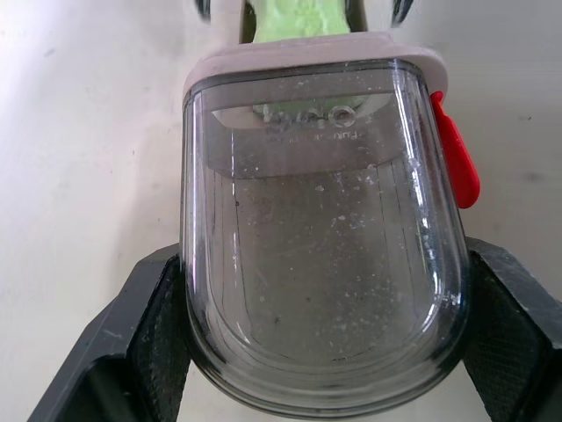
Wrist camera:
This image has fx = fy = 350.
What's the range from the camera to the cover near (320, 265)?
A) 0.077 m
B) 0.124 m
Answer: A) 0.077 m
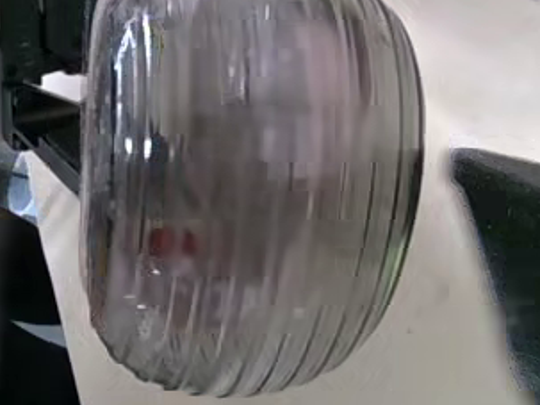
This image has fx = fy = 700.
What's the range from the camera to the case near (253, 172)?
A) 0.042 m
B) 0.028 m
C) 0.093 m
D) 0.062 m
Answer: C) 0.093 m
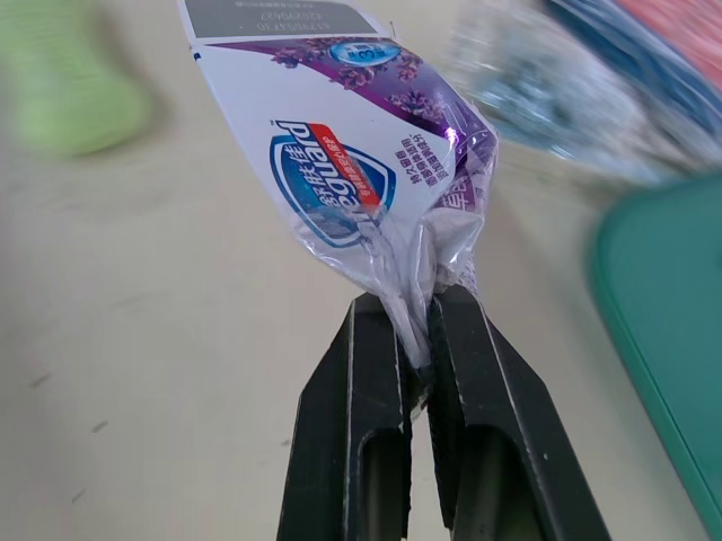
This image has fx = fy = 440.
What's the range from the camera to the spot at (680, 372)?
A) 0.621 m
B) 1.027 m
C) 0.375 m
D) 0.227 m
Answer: D) 0.227 m
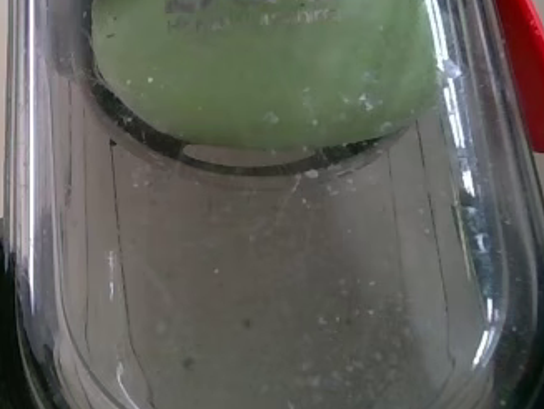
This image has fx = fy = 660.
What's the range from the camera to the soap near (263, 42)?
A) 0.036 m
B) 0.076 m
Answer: B) 0.076 m
